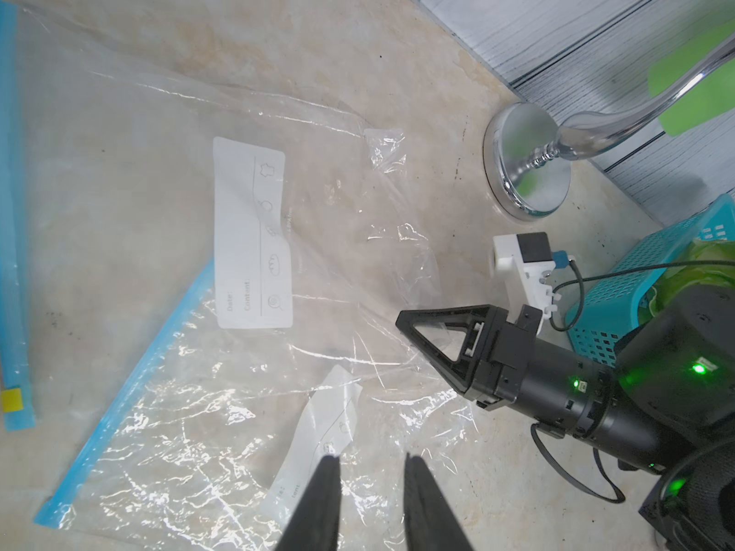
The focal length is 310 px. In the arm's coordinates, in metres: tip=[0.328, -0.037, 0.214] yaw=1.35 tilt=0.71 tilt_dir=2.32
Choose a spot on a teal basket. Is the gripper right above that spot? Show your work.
Teal basket: at (607, 320)
Spot straight below the gripper: (264, 371)
Offset right in the picture: about 0.393 m
Offset up in the picture: about 0.041 m
Picture right, in the arm's axes = (cos(yaw), sin(yaw)) = (cos(1.35), sin(1.35)) = (0.219, 0.976)
Picture up, in the arm's axes = (-sin(yaw), cos(yaw)) = (-0.976, 0.219)
Move = offset right * picture right + offset up * picture up = 0.393 * (0.219, 0.976) + 0.041 * (-0.976, 0.219) = (0.046, 0.393) m
Target = tip + move = (0.328, -0.037) + (0.046, 0.393) = (0.374, 0.356) m
Distance to move = sqrt(0.046^2 + 0.393^2) = 0.396 m
Lined up (within 0.02 m)? 0.396 >= 0.02, so no
